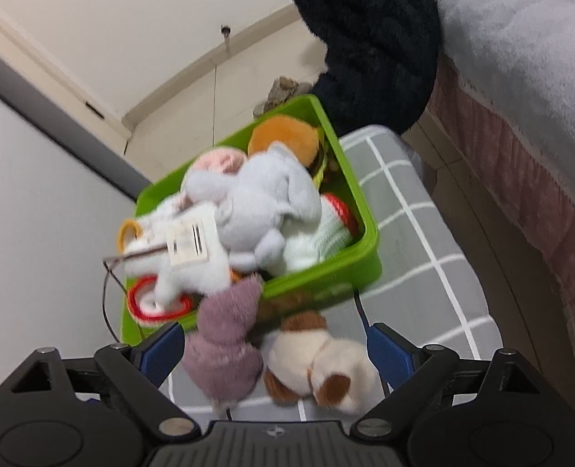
Question: What's the depth of point <245, 86> in this frame? Give it in inches. Format: JSON
Answer: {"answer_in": 47.9}

Question: Where in the image do you see a mauve plush, and how far from the camera (in inches)? Format: JSON
Answer: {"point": [227, 355], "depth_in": 9.0}

Question: Find a brown-and-cream plush dog and give the pixel. Format: JSON
Answer: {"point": [320, 363]}

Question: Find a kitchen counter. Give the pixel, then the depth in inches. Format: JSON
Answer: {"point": null, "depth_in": null}

